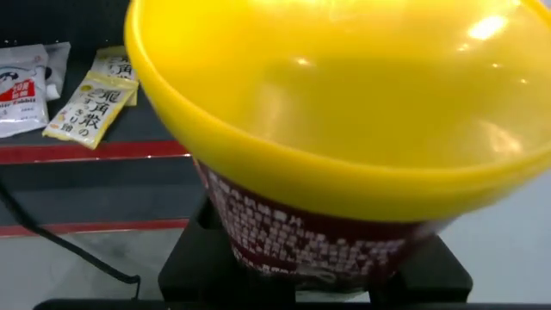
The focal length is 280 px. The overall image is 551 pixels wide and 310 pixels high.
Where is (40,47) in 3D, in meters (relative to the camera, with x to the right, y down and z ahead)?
(-0.555, -0.258, 0.671)

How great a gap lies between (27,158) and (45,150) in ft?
0.155

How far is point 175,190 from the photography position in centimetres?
98.6

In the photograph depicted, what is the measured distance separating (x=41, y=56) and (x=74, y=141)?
0.246 meters

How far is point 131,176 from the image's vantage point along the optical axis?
1.006 meters

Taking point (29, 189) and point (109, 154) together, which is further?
point (29, 189)

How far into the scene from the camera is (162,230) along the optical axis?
3.402ft

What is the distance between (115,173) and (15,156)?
0.391 meters

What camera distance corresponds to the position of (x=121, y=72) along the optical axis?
69.1 cm

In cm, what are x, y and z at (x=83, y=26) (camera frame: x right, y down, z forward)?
(-47.2, -32.3, 70.0)

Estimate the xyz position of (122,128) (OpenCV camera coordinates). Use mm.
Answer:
(-342, -61, 639)

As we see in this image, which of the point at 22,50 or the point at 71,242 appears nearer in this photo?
the point at 22,50

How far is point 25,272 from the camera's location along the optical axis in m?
0.950

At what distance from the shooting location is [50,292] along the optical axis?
3.047 ft

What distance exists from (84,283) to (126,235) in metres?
0.190

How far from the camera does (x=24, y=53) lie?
0.661 metres

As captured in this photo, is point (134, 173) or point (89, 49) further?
point (134, 173)

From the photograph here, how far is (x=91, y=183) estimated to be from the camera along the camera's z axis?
3.244ft

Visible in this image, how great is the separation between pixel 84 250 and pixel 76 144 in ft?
1.898

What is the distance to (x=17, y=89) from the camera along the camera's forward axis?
0.627 metres

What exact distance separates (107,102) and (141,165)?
0.417m
